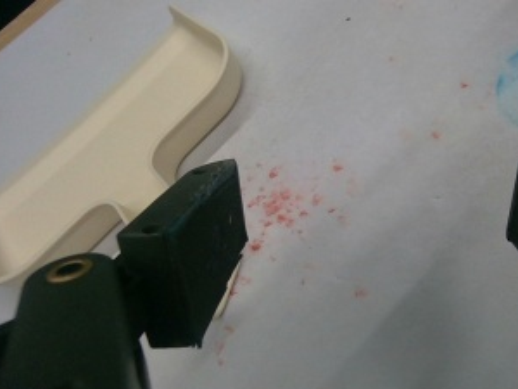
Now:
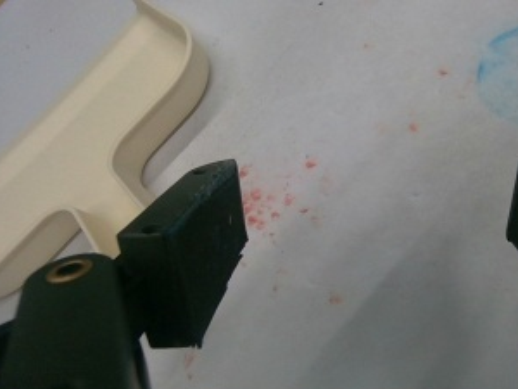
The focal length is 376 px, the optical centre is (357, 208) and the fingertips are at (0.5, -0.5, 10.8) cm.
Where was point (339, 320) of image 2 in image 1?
[363, 312]
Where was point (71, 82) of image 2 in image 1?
[110, 87]
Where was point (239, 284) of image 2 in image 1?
[268, 277]
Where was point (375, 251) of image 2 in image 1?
[399, 249]
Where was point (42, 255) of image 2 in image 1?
[86, 243]
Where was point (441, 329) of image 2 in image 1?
[460, 323]
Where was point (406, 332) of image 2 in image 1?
[427, 325]
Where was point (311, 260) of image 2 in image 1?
[338, 256]
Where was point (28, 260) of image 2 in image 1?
[74, 247]
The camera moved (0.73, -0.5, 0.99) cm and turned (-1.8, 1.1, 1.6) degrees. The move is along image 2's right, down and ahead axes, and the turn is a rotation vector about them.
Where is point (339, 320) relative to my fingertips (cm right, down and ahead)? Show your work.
In image 1: (363, 312)
Lens distortion: small
Without the rotation = (363, 312) rotated by (1.8, -1.1, -1.6) degrees = (358, 299)
Shift in y = 299 - 320 = -21 px
Pixels from centre = 299 - 208 = 91 px
Depth = (focal length * move down - pixels from centre * move ahead) / shift = (376 * (-0.5) - 91 * 0.99) / (-21) = (-188 - 90.09) / (-21) = -278.09 / (-21) = 13.2 cm
Right of the camera = (x - centre x) * depth / focal length = (339 - 357) * 13.2 / 376 = -0.6 cm
Down from the camera = (y - centre y) * depth / focal length = (320 - 208) * 13.2 / 376 = 3.9 cm
From the fingertips = (right, down, depth) - fingertips = (-0.6, 3.9, 13.2) - (0.5, -0.5, 10.8) = (-1.1, 4.4, 2.4) cm
Is that point where the fingertips would close? no
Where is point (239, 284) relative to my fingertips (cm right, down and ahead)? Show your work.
In image 1: (268, 277)
Lens distortion: small
Without the rotation = (268, 277) rotated by (1.8, -1.1, -1.6) degrees = (263, 268)
Shift in x = 263 - 239 = 24 px
Pixels from centre = 263 - 357 = -94 px
Depth = (focal length * move right - pixels from centre * move ahead) / shift = (376 * 0.73 - (-94) * 0.99) / 24 = (274.48 - (-93.06)) / 24 = 367.54 / 24 = 15.3 cm
Right of the camera = (x - centre x) * depth / focal length = (239 - 357) * 15.3 / 376 = -4.8 cm
Down from the camera = (y - centre y) * depth / focal length = (284 - 208) * 15.3 / 376 = 3.1 cm
From the fingertips = (right, down, depth) - fingertips = (-4.8, 3.1, 15.3) - (0.5, -0.5, 10.8) = (-5.3, 3.6, 4.5) cm
Is that point where the fingertips would close? no
